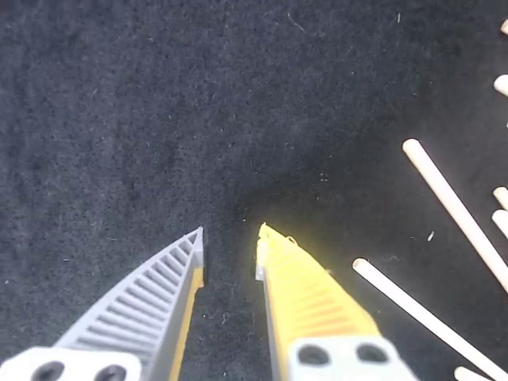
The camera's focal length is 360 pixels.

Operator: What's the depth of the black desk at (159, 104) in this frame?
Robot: 12.5cm
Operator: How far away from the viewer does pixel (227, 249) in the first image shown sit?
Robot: 13.8cm
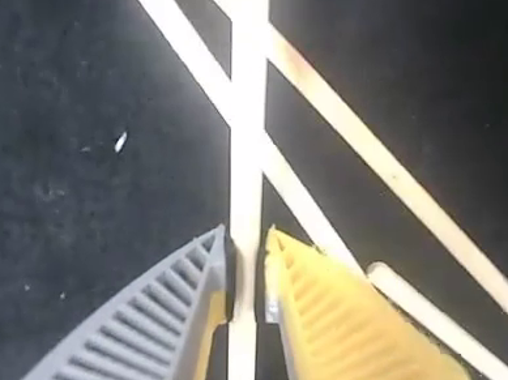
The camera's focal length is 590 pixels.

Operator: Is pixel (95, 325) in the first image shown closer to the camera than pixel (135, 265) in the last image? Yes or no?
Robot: yes
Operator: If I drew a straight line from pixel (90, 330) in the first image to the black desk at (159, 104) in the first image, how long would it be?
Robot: 7.6cm
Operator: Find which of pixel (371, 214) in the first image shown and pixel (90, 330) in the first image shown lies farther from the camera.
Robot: pixel (371, 214) in the first image shown
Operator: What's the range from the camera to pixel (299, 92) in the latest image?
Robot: 13.6cm
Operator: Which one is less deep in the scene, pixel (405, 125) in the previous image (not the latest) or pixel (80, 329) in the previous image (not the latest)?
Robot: pixel (80, 329) in the previous image (not the latest)
